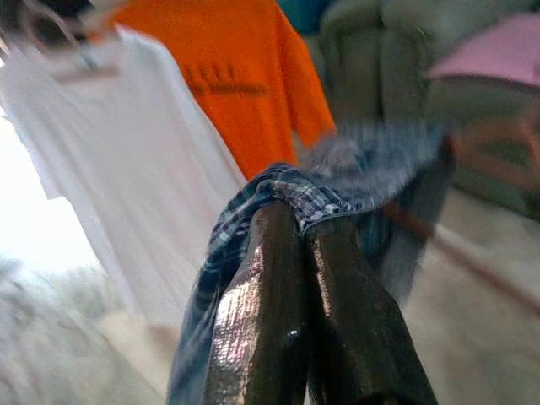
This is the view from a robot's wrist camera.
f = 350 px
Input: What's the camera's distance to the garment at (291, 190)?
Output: 9.9 centimetres
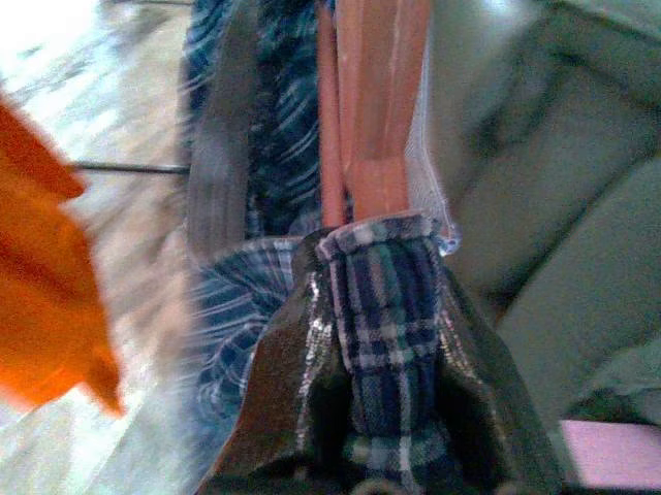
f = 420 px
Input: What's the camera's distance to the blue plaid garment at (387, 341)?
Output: 6.0 centimetres
